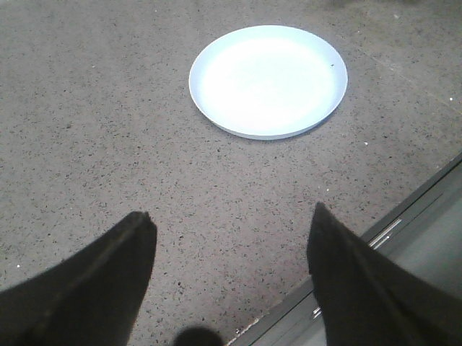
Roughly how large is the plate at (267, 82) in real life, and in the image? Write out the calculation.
Physical size ≈ 18.2 cm
Edges: (189, 82), (346, 82)
Size in pixels = 346 − 189 = 157 px
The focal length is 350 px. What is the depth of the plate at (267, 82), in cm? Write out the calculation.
Distance = focal length × physical size ÷ size in pixels = 350 × 18.2 ÷ 157 = 40.6 cm
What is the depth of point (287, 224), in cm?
32.8
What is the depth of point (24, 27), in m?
0.546
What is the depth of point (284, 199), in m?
0.343
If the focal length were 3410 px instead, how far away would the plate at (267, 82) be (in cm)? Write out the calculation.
Distance = focal length × physical size ÷ size in pixels = 3410 × 18.2 ÷ 157 = 395.3 cm
